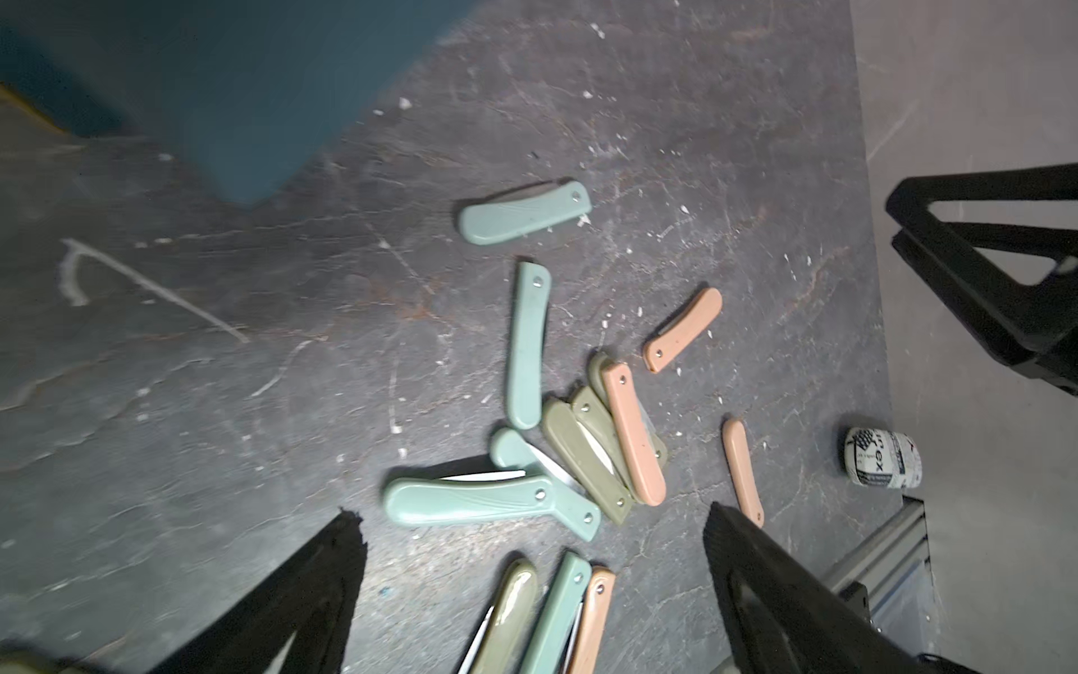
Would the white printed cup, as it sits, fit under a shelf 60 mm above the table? yes
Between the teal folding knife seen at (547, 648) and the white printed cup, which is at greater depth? white printed cup
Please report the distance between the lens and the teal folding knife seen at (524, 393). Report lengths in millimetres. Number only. 231
